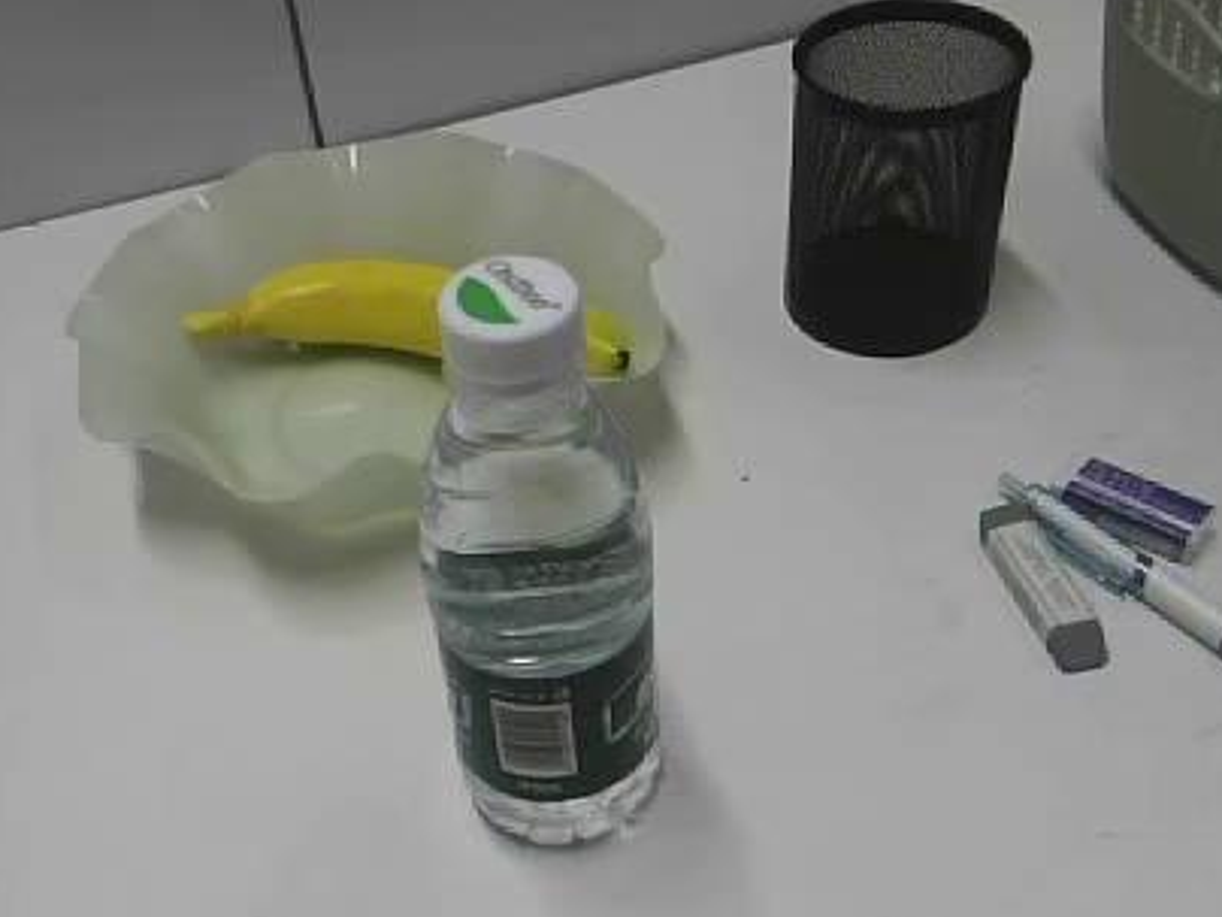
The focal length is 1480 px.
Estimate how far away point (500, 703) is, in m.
0.375
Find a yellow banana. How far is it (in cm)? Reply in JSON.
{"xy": [328, 304], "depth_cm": 56.6}
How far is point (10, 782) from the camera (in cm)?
46.0
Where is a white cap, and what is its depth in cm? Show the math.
Location: (509, 307)
Edges: (444, 330), (582, 315)
Size in pixels = sqrt((582 - 444)^2 + (330 - 315)^2) = 139 px
Real size: about 2.9 cm
Depth = focal length * real size / size in pixels = 1480 * 2.9 / 139 = 30.9 cm
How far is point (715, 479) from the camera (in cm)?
52.6
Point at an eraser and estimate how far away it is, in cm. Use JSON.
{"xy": [1017, 549], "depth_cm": 48.4}
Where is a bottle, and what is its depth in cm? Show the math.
Location: (533, 531)
Edges: (421, 557), (648, 543)
Size in pixels = sqrt((648 - 421)^2 + (557 - 543)^2) = 227 px
Real size: about 5.4 cm
Depth = focal length * real size / size in pixels = 1480 * 5.4 / 227 = 35.2 cm
